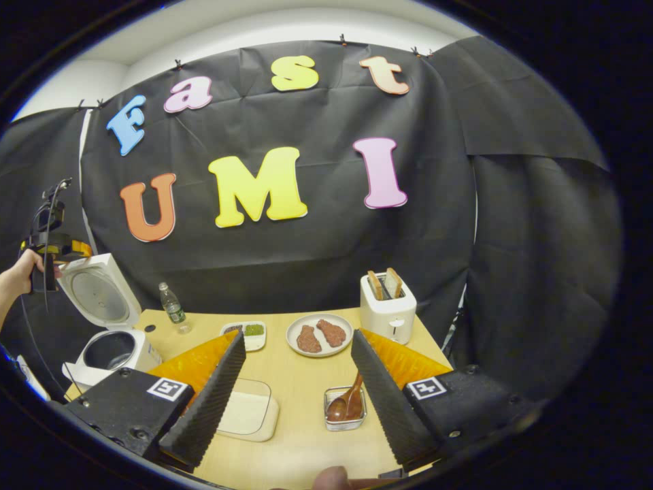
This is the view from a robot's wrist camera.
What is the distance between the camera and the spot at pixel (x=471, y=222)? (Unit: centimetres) 88.8 cm, roughly.
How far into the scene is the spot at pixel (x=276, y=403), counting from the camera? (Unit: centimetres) It's about 35.8 cm away.
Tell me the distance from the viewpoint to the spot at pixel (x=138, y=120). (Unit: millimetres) I'd say 559 mm.
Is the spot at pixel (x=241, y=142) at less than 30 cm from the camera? no
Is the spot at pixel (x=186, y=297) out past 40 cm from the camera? yes
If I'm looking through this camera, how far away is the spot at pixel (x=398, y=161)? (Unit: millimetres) I'd estimate 812 mm.
